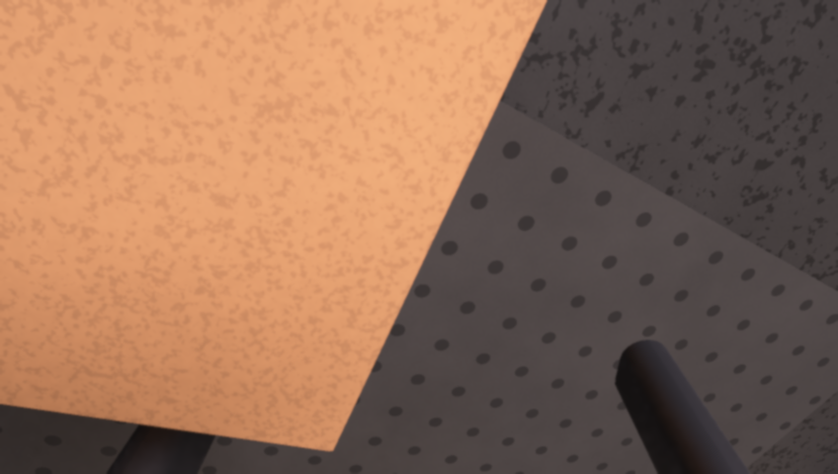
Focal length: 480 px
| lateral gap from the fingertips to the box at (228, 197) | 2 cm left |
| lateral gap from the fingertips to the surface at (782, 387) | 17 cm right |
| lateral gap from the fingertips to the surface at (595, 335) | 7 cm right |
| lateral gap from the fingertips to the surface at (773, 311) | 15 cm right |
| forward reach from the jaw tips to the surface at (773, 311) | 9 cm |
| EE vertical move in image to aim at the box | up |
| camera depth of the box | 5 cm |
